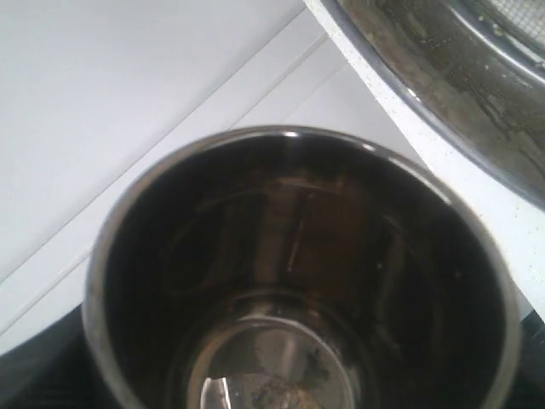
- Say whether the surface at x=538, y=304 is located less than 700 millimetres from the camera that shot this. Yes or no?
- yes
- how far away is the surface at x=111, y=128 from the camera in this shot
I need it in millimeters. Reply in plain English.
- Maybe 678 millimetres.
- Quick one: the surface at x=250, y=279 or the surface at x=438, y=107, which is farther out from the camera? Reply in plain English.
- Looks like the surface at x=438, y=107.
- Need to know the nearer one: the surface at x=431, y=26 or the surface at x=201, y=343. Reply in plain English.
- It looks like the surface at x=201, y=343 is nearer.
